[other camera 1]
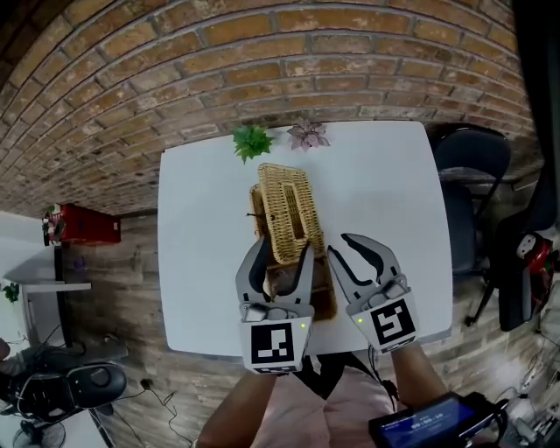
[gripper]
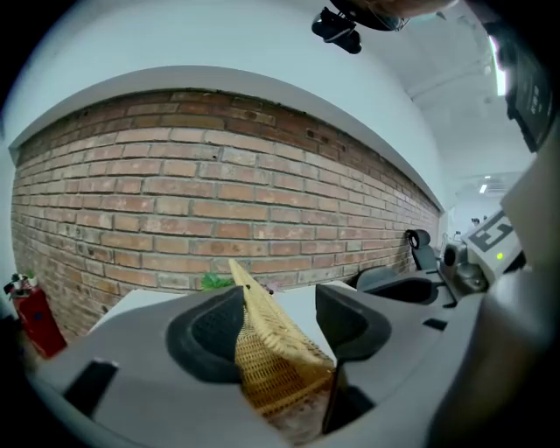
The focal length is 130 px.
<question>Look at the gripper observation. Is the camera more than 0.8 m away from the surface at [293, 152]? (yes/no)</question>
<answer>no</answer>
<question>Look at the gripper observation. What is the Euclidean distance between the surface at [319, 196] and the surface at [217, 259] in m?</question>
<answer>~0.421 m</answer>
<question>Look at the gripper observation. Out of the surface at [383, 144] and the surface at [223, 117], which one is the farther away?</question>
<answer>the surface at [383, 144]</answer>
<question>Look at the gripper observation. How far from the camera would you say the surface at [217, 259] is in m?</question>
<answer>~0.367 m</answer>
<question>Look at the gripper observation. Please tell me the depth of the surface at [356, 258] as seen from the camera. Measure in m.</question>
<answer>~0.578 m</answer>
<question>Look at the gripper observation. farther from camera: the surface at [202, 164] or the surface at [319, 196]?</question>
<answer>the surface at [319, 196]</answer>
